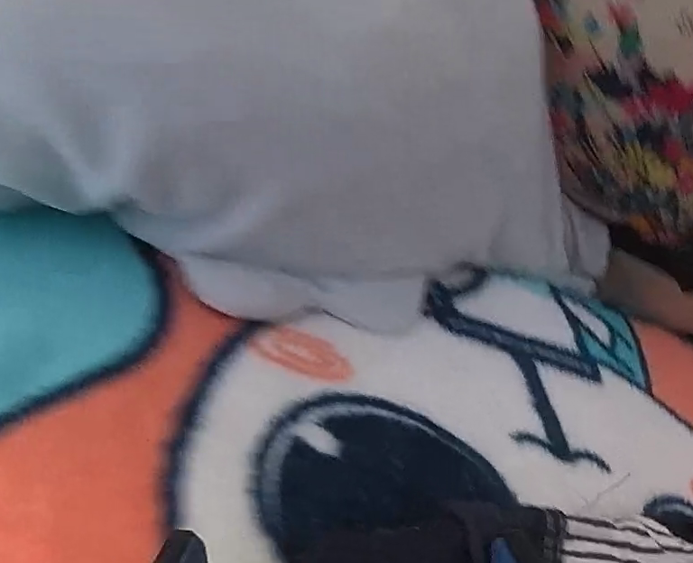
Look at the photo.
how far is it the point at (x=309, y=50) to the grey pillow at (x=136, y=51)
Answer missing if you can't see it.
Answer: 50 mm
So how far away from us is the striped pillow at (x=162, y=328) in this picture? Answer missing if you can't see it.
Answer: missing
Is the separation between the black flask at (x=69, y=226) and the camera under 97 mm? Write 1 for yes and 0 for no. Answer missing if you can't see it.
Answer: missing
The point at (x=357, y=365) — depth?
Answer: 210 mm
